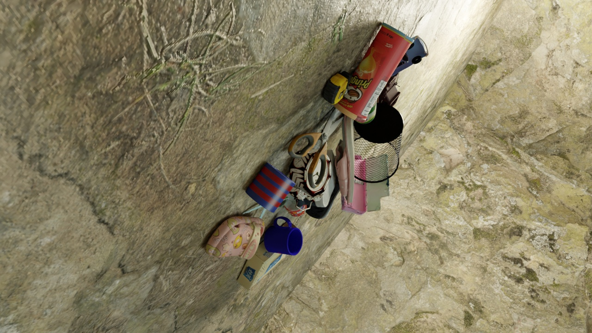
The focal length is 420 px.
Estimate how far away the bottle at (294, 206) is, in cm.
122.3
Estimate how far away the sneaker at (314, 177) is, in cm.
117.8
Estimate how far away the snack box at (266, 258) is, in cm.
135.8
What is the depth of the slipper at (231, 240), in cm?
94.0
